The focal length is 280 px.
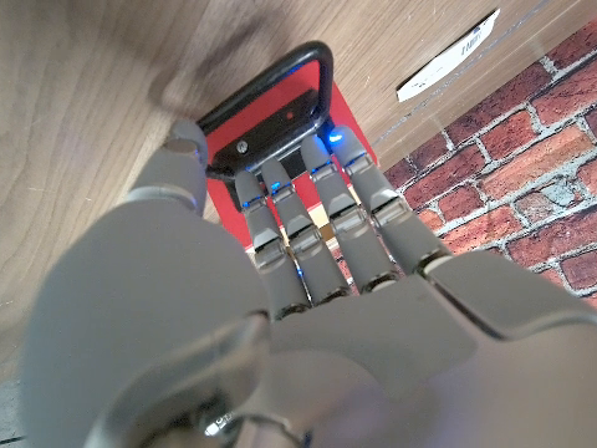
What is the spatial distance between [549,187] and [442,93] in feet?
1.053

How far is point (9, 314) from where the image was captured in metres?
0.298

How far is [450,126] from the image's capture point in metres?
0.616

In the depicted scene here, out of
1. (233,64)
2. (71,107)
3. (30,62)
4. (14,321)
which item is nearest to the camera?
(30,62)

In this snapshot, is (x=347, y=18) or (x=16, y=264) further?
(x=16, y=264)

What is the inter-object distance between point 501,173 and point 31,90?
70.6cm

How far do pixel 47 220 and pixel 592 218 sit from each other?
0.791 meters

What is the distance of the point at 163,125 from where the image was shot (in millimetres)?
186

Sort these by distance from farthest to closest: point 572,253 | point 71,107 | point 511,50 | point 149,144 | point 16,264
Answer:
point 572,253 > point 511,50 > point 16,264 > point 149,144 > point 71,107

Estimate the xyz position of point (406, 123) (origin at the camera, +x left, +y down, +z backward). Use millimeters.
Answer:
(-179, -151, -455)

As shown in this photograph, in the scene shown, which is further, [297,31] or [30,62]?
[297,31]

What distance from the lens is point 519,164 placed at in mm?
551

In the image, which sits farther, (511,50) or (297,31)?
(511,50)

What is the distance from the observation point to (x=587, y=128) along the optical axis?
1.593ft

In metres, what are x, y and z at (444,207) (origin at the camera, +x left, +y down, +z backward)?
(-0.353, -0.036, -0.649)

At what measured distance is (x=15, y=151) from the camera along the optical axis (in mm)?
151

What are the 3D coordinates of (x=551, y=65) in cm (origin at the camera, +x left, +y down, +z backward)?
(-47.0, -26.9, -50.3)

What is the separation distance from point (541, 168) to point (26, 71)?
724mm

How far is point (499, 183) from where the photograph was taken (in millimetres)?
576

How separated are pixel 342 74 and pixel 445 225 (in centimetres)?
53.5

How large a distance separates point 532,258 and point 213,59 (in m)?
0.690

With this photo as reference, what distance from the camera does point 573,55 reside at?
0.484 metres

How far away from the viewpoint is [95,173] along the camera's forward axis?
191mm
